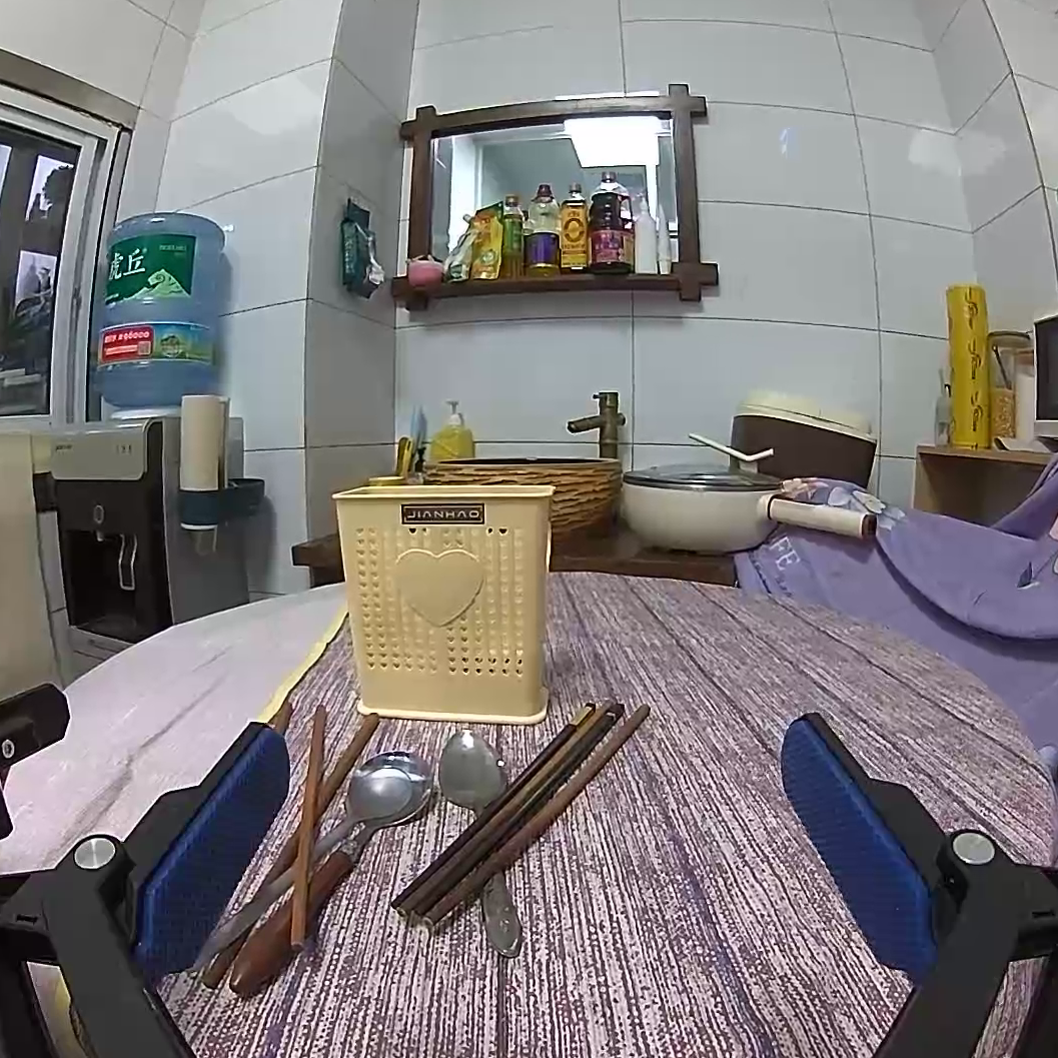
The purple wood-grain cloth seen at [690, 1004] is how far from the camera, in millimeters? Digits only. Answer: 165
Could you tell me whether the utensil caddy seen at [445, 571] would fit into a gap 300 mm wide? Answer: Yes.
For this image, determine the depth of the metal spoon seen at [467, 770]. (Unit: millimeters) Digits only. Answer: 309
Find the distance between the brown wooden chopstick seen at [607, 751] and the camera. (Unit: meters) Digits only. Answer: 0.357
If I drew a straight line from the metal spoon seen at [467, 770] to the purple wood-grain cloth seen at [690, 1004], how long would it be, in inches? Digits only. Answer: 6.9
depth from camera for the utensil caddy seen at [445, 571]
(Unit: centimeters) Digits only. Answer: 38.6
